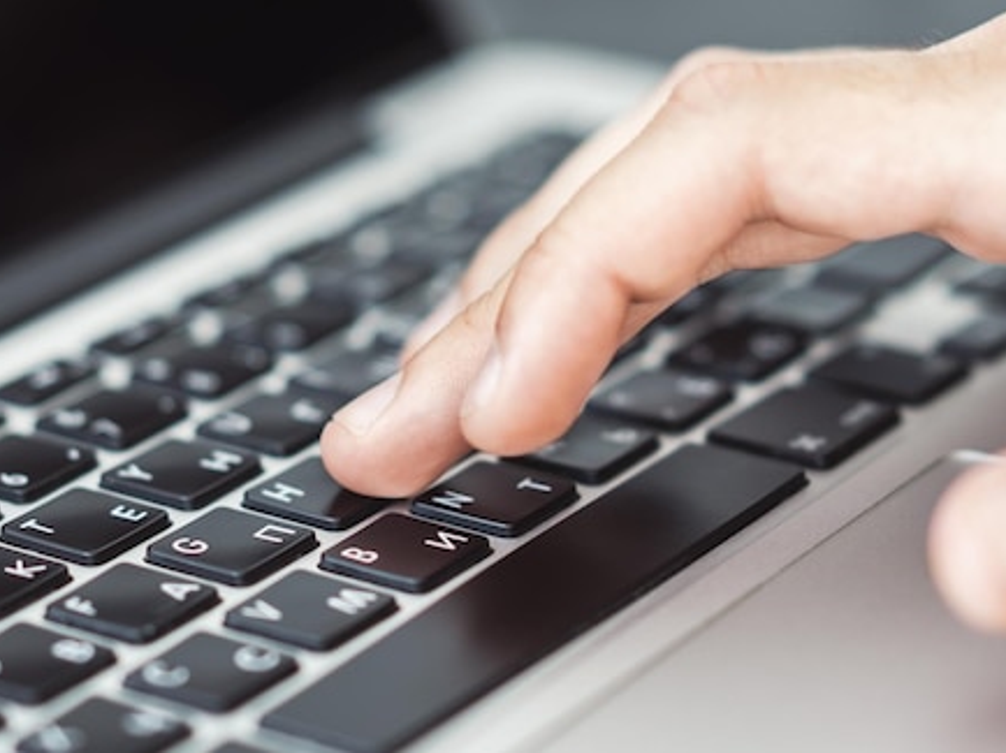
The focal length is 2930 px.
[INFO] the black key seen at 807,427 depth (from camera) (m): 0.357
